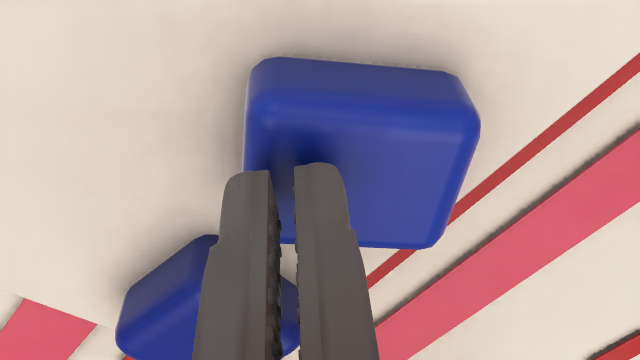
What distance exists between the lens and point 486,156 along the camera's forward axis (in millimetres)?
166

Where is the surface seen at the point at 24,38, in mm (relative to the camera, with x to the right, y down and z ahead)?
(-73, -35, 133)

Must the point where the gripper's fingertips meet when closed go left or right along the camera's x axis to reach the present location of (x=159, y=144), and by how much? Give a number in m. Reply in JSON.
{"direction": "left", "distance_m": 0.038}

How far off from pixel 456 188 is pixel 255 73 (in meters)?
0.060

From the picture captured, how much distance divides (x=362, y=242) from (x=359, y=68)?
48 mm

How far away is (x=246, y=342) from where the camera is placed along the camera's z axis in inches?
3.50

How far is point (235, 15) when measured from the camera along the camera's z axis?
13.3 cm

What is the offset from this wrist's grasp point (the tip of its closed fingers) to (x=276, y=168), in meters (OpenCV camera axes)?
(-0.003, -0.006, 0.003)

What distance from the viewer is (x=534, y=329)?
23.6 centimetres

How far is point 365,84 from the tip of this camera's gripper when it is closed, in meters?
0.033

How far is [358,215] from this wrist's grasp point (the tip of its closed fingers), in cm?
2.5

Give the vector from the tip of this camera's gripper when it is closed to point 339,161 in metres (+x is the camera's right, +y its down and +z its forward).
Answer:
(0.013, -0.008, 0.003)

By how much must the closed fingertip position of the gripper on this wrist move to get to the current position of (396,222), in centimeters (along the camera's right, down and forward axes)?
(2.9, 0.8, 1.8)

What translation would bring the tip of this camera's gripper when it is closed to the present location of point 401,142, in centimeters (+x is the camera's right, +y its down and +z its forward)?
(2.8, -1.2, 0.1)

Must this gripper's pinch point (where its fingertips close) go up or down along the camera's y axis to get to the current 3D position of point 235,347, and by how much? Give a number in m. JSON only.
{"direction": "down", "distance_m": 0.024}

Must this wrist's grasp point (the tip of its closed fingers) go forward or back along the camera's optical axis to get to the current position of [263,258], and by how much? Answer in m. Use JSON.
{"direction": "back", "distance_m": 0.027}

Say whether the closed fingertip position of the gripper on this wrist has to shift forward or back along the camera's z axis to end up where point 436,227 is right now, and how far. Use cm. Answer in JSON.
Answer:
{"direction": "forward", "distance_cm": 2.1}

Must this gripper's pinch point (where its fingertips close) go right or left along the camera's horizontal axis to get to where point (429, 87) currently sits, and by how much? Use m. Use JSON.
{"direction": "right", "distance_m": 0.036}

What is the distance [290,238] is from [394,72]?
0.053 metres

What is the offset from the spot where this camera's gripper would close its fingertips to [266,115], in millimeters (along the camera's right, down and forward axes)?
(-4, -18, -4)
